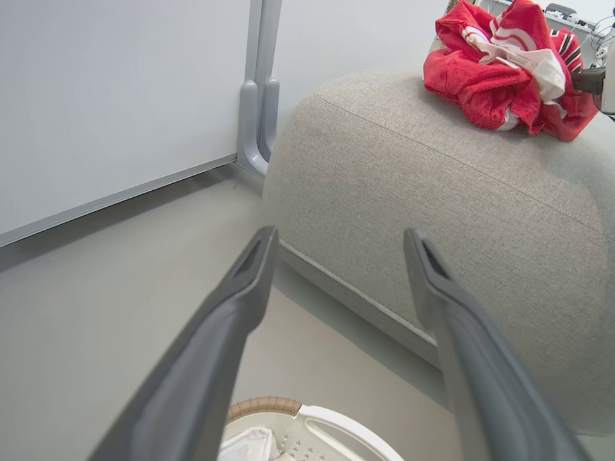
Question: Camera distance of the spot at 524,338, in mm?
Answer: 314

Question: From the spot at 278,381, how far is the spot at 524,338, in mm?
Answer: 308

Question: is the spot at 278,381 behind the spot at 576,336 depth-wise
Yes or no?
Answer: yes

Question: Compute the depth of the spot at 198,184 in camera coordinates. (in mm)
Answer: 723

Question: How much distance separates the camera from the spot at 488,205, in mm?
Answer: 297

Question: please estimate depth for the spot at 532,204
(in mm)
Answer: 285

